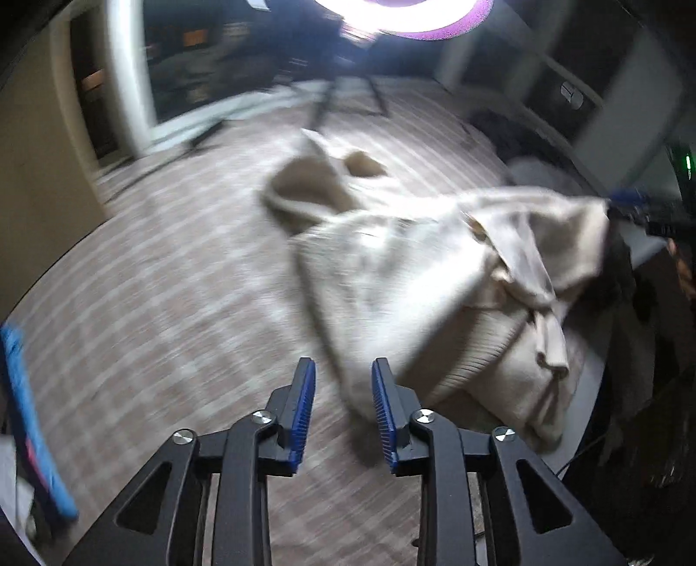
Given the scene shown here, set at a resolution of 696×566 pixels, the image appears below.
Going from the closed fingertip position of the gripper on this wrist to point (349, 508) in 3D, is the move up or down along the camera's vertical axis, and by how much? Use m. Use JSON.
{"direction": "down", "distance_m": 0.119}

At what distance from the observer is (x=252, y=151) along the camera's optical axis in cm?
27.6

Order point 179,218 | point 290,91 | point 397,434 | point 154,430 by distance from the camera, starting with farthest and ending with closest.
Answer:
point 290,91 → point 179,218 → point 154,430 → point 397,434

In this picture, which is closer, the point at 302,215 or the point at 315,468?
the point at 315,468

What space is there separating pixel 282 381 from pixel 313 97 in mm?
431

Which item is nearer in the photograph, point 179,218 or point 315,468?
point 315,468

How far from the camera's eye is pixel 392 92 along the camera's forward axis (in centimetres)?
42.3

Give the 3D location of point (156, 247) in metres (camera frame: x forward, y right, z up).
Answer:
(0.204, -0.177, 0.042)

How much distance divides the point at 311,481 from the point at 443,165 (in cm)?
38.9

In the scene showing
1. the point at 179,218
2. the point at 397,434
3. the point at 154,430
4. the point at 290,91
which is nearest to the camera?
the point at 397,434

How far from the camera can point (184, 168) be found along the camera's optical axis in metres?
0.25

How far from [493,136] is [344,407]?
576mm

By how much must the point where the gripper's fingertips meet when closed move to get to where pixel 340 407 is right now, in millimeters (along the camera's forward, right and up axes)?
(46, -2, -47)

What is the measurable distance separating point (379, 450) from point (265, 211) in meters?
0.23

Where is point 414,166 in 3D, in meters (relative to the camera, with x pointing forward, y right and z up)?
(0.309, 0.090, 0.160)

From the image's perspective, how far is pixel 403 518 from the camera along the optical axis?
0.469 ft

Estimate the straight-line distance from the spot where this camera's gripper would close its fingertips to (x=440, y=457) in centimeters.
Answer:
8.0

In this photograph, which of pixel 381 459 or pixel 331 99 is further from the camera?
pixel 331 99

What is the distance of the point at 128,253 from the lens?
0.20m

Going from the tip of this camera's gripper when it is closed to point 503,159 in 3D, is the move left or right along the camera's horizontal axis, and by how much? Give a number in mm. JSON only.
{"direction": "right", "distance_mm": 294}

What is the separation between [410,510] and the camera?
146 mm

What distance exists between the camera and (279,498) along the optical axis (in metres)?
0.14

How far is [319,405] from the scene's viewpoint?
17.5cm

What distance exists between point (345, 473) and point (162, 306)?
19.1 cm

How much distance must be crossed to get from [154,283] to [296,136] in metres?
0.24

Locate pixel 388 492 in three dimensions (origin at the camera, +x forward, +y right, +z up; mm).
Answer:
(152, 32, -146)

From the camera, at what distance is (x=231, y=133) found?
0.29 metres
